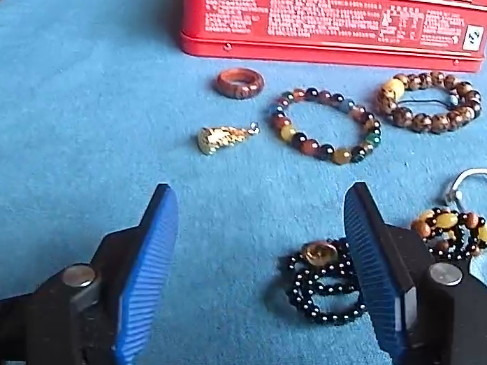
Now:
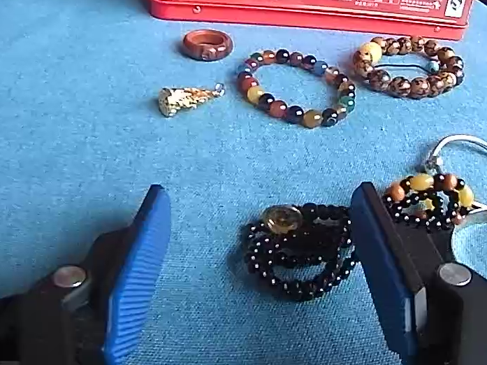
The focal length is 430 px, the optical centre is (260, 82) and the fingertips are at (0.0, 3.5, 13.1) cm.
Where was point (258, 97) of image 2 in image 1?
[291, 135]
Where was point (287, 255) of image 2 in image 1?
[324, 285]
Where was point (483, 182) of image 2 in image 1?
out of view
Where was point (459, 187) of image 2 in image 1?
[480, 225]
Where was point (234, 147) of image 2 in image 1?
[271, 183]
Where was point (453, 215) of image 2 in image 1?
[473, 248]
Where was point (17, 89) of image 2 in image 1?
[60, 126]
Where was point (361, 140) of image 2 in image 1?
[387, 175]
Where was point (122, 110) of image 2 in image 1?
[164, 148]
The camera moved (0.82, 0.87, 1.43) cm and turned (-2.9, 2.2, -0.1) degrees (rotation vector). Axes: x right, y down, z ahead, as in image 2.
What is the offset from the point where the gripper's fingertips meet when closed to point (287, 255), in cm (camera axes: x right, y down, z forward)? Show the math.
In image 1: (324, 285)
Lens distortion: too large to triangulate
Estimated depth ≈ 12.0 cm
Right of the camera ≈ 0.8 cm
Down from the camera ≈ 5.1 cm
From the fingertips = (right, down, depth) - fingertips = (0.8, 5.1, 12.0) - (0.0, 3.5, 13.1) = (0.8, 1.6, -1.1) cm
Between the fingers? maybe
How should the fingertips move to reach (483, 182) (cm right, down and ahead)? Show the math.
In image 1: out of view, so can't triangulate
Estimated depth ≈ 16.3 cm
Right of the camera ≈ 9.6 cm
Down from the camera ≈ 4.3 cm
From the fingertips = (right, down, depth) - fingertips = (9.6, 4.3, 16.3) - (0.0, 3.5, 13.1) = (9.6, 0.8, 3.2) cm
Between the fingers? no
